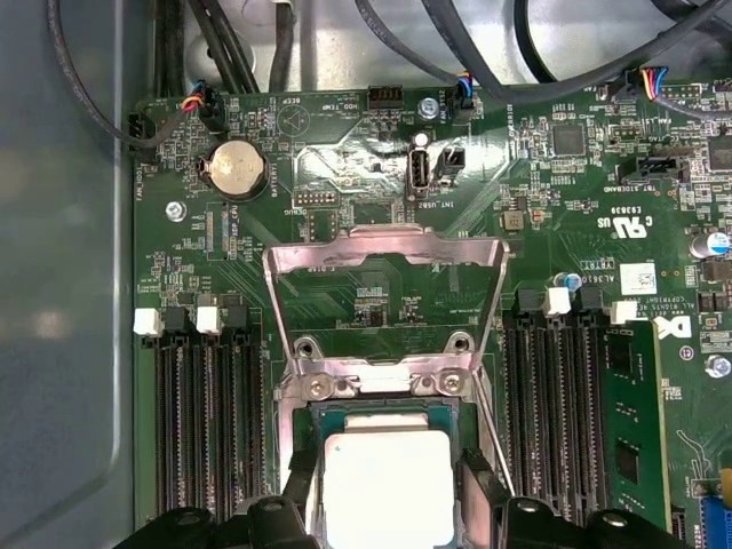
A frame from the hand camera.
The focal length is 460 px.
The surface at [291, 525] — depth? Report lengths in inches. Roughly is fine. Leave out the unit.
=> 4
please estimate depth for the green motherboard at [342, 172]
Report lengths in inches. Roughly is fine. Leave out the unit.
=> 7
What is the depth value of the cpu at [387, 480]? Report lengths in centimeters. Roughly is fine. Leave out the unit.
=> 15
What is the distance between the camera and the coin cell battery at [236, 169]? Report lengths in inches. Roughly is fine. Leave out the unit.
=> 6
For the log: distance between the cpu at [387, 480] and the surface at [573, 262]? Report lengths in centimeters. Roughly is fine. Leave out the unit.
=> 10
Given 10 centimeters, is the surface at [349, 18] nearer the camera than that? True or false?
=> False
